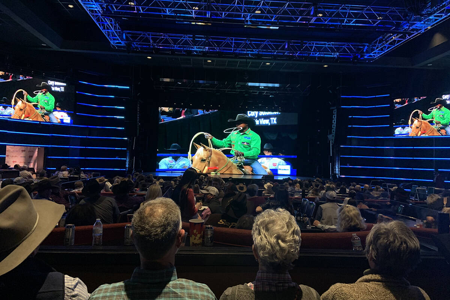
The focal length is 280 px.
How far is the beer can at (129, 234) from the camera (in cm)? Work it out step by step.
Endpoints: (128, 224), (128, 245)
Real span ≈ 16.9 cm
Span in the image = 245 - 224 = 21 px
Depth = focal length * real span / span in the image = 280 * 16.9 / 21 = 225.3 cm
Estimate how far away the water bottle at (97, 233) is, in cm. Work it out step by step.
Endpoints: (97, 218), (97, 245)
Real span ≈ 21.8 cm
Span in the image = 245 - 218 = 27 px
Depth = focal length * real span / span in the image = 280 * 21.8 / 27 = 226.1 cm
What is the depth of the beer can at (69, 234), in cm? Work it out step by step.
Endpoints: (70, 224), (69, 245)
Real span ≈ 16.8 cm
Span in the image = sqrt((70 - 69)^2 + (245 - 224)^2) = 21 px
Depth = focal length * real span / span in the image = 280 * 16.8 / 21 = 224.0 cm
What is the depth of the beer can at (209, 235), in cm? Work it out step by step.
Endpoints: (208, 225), (208, 246)
Real span ≈ 16.8 cm
Span in the image = 246 - 225 = 21 px
Depth = focal length * real span / span in the image = 280 * 16.8 / 21 = 224.0 cm
